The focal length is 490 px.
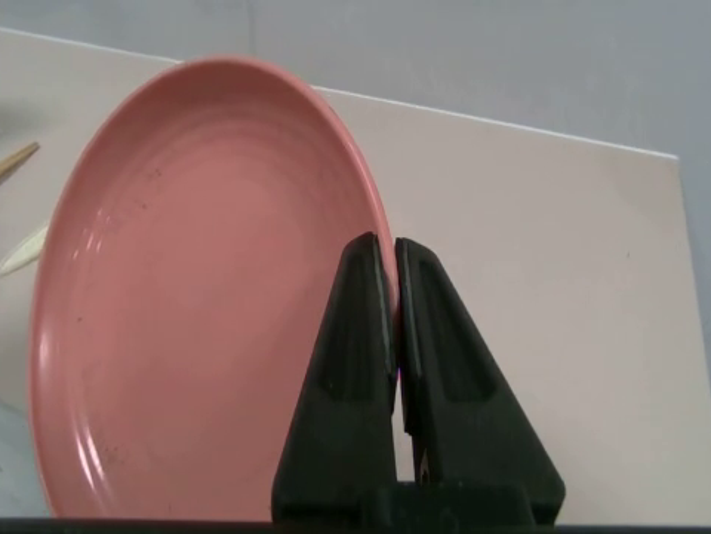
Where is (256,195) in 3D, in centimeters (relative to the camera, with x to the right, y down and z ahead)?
(-3.1, -2.3, 15.4)

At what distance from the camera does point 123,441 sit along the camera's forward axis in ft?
0.56

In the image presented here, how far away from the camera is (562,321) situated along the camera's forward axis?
442 mm

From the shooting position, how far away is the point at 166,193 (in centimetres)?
17.5

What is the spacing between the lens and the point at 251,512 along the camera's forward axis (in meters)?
0.14

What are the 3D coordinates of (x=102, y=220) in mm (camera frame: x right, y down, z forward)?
(-97, -18, 185)

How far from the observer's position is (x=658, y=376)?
397 millimetres

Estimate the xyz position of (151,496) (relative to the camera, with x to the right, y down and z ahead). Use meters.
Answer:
(-0.067, 0.076, 0.160)

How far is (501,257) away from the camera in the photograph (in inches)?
20.04

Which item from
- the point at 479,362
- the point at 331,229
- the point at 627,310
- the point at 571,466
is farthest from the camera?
the point at 627,310

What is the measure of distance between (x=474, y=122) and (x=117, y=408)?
63.6cm

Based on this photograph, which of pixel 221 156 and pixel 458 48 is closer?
pixel 221 156

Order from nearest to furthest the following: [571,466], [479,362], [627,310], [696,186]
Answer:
1. [479,362]
2. [571,466]
3. [627,310]
4. [696,186]

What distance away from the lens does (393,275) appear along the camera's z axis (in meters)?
0.10

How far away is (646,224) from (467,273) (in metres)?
0.23

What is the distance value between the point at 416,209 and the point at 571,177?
20.7cm

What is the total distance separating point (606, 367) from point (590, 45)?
399 millimetres

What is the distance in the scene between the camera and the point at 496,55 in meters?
0.63

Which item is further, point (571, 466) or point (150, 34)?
point (150, 34)

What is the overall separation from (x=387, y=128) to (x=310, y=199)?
1.879 ft

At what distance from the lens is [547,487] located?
66 millimetres

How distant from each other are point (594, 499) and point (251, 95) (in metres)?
0.33

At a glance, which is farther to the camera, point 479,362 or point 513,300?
point 513,300
